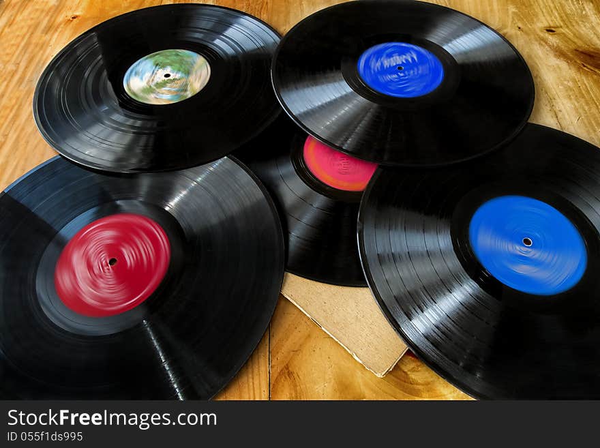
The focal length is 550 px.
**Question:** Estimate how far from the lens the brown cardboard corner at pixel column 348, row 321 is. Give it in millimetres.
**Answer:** 469

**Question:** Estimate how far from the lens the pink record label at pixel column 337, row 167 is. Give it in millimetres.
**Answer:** 538

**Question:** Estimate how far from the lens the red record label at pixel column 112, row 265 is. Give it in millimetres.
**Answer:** 476

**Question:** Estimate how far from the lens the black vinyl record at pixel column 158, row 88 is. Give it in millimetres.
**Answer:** 594

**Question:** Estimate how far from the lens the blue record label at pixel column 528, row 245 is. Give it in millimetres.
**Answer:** 470

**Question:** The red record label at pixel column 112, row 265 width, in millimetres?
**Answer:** 106

